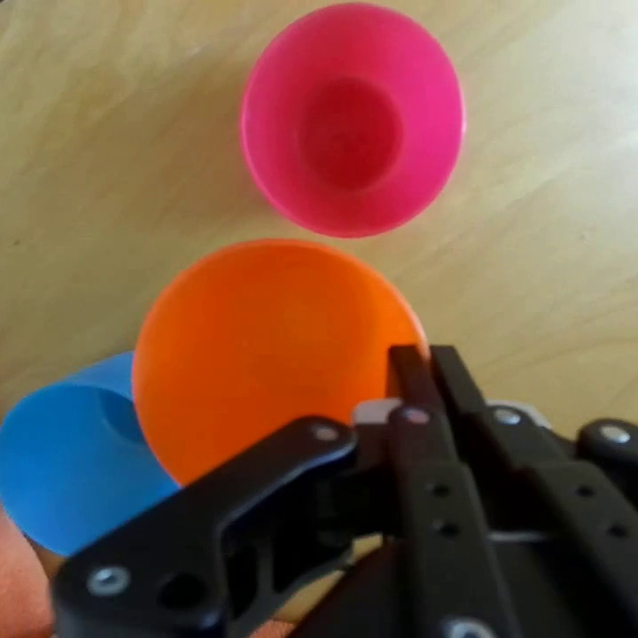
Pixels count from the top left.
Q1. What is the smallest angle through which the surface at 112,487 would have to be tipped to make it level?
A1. about 88°

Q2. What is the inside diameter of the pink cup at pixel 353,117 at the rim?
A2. about 2.8 in

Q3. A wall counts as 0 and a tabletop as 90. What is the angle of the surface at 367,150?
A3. about 88°

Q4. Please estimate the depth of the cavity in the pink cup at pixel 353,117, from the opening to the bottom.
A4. about 3.2 in

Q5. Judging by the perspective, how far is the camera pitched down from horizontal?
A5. about 77°

